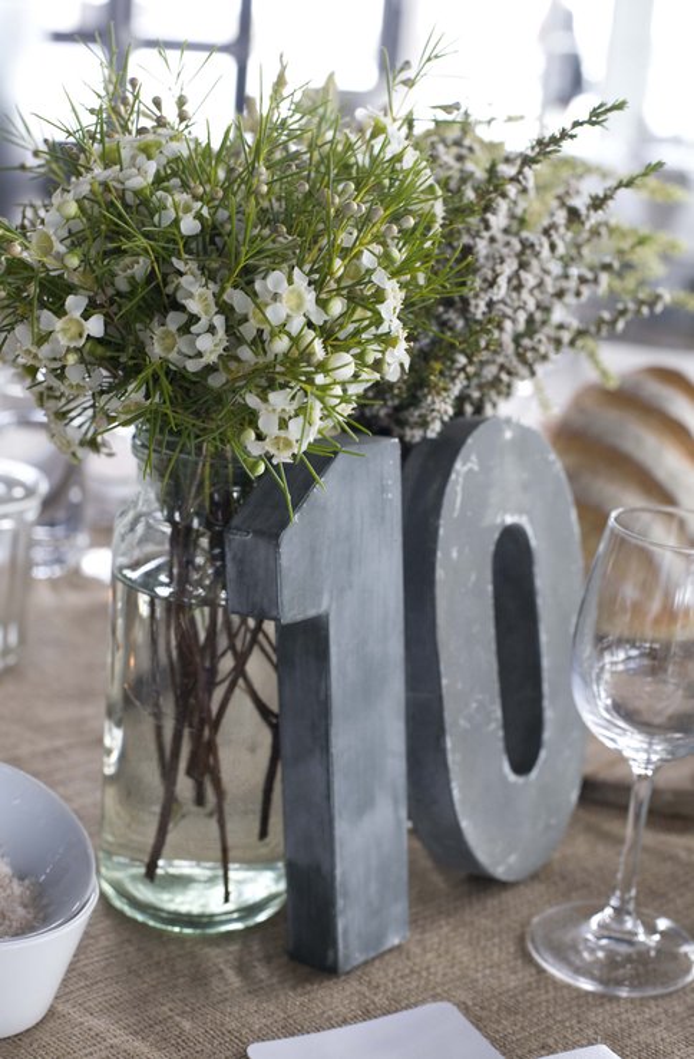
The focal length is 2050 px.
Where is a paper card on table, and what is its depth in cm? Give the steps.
Location: (389, 1039)
Edge pixels: (248, 1048), (481, 1033)
Size in the image = sqrt((481 - 248)^2 + (1048 - 1033)^2) = 233 px
Physical size: about 9.2 cm
Depth = focal length * physical size / size in the image = 2050 * 9.2 / 233 = 80.9 cm
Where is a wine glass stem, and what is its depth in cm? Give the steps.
Location: (631, 851)
Edge pixels: (623, 924), (643, 769)
Size in the image = sqrt((643 - 623)^2 + (924 - 769)^2) = 156 px
Physical size: about 6.8 cm
Depth = focal length * physical size / size in the image = 2050 * 6.8 / 156 = 89.4 cm
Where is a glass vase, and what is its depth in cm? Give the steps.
Location: (189, 713)
Edge pixels: (172, 446), (198, 933)
Size in the image = sqrt((198 - 172)^2 + (933 - 446)^2) = 488 px
Physical size: about 20.4 cm
Depth = focal length * physical size / size in the image = 2050 * 20.4 / 488 = 85.7 cm
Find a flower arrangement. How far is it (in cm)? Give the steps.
Location: (519, 269)
Edge pixels: (407, 441), (623, 102)
Size in the image = sqrt((623 - 407)^2 + (441 - 102)^2) = 402 px
Physical size: about 17.5 cm
Depth = focal length * physical size / size in the image = 2050 * 17.5 / 402 = 89.2 cm
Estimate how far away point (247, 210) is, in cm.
76.8
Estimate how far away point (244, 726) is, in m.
0.86
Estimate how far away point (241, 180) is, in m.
0.78
